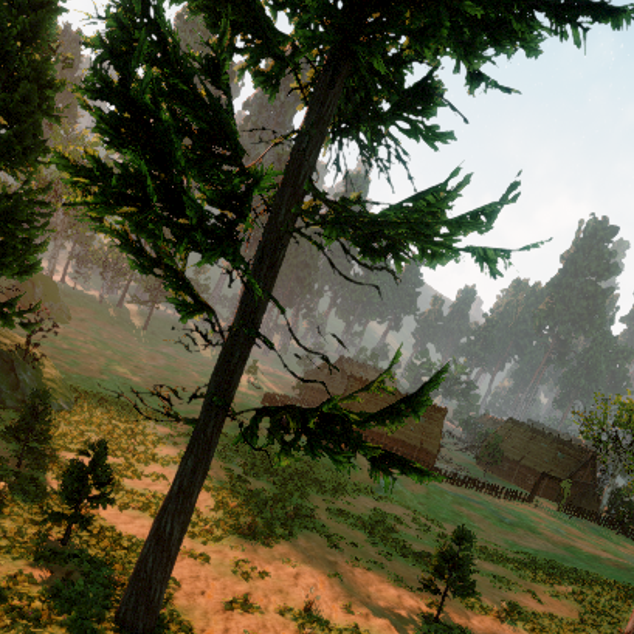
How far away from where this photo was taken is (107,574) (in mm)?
13217

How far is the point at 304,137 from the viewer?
11701 mm

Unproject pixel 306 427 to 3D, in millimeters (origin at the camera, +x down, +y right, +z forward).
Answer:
(2386, -259, 10341)

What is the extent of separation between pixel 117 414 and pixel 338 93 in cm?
2755

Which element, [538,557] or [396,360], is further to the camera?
[538,557]

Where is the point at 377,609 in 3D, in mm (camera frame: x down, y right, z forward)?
(10556, 2139, 16927)

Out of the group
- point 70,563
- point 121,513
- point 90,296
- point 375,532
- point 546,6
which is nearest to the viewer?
point 546,6

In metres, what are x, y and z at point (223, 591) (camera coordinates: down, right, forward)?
(8.99, -3.05, 15.12)

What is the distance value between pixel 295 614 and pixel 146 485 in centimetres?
1077

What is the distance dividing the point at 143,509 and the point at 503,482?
59541mm

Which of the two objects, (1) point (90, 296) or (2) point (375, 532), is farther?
(1) point (90, 296)

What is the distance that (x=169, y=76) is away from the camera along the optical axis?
9.61 meters

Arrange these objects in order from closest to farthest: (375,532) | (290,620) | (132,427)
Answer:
1. (290,620)
2. (375,532)
3. (132,427)

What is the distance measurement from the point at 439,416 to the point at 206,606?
50.3 metres

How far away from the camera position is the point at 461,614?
18980mm

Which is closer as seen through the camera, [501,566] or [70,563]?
[70,563]

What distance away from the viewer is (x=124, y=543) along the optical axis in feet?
52.0

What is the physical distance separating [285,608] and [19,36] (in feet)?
61.9

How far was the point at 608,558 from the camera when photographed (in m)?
37.7

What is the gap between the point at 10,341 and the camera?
29.8 meters

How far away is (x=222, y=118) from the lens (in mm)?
10030

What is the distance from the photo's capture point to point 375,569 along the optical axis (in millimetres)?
21059

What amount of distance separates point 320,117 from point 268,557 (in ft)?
52.1
